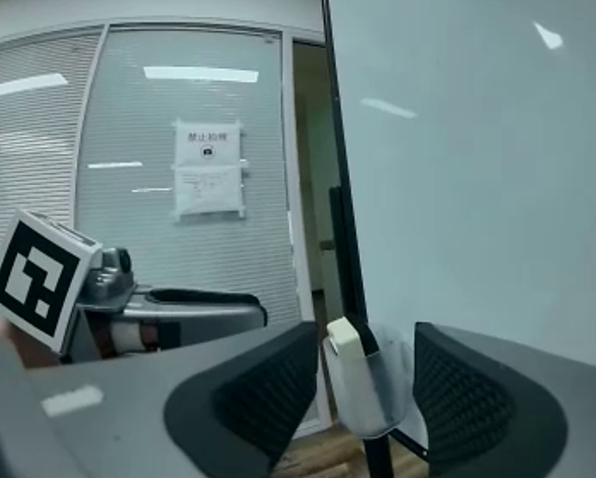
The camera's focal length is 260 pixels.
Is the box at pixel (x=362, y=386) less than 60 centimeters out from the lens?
Yep
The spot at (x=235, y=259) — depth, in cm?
Maybe 128.7 centimeters.
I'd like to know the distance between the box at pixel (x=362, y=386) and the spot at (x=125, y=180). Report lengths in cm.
Roughly 136.9 centimeters in a straight line.
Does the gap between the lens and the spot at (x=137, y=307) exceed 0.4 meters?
Nope
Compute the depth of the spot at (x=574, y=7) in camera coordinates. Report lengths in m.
Estimated at 0.053 meters.
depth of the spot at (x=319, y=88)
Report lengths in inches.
Depth: 56.6 inches.
